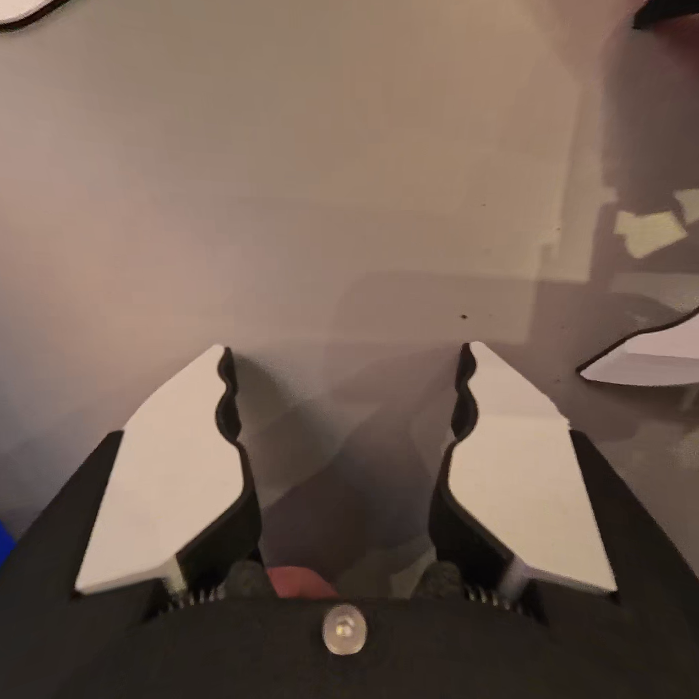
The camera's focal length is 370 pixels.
Looking at this photo, is the glossy grey table at (288, 171) farther from the camera than the point at (466, 471)? True or false? Answer: true
Looking at this photo, is the point at (73, 139) farther from the camera than the point at (539, 440)? True or false? Answer: true
Looking at this photo, is the point at (290, 310) farther from the camera than the point at (107, 464)? True or false? Answer: true
